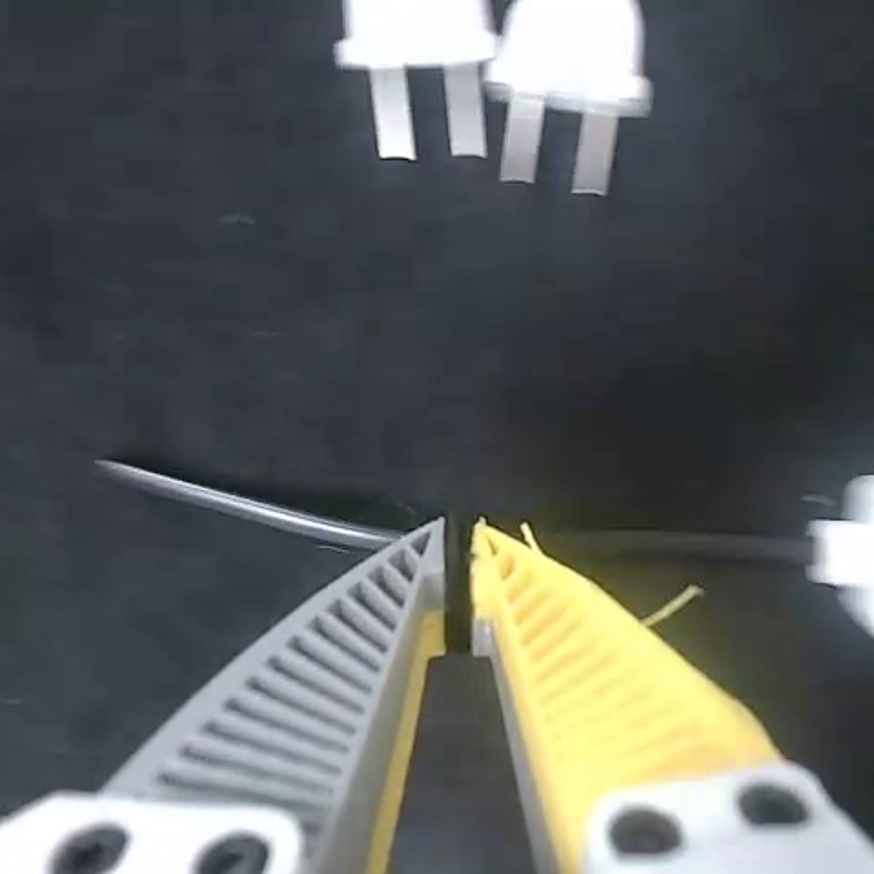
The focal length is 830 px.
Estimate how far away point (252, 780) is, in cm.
7.5
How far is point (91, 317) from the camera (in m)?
0.15
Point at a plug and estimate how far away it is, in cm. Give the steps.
Pixel: (570, 53)
Edge pixels: (497, 97), (649, 97)
Span in the image = 649 - 497 = 152 px
True span: about 2.7 cm
Depth = focal length * true span / span in the image = 830 * 2.7 / 152 = 14.7 cm
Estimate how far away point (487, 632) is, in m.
0.11
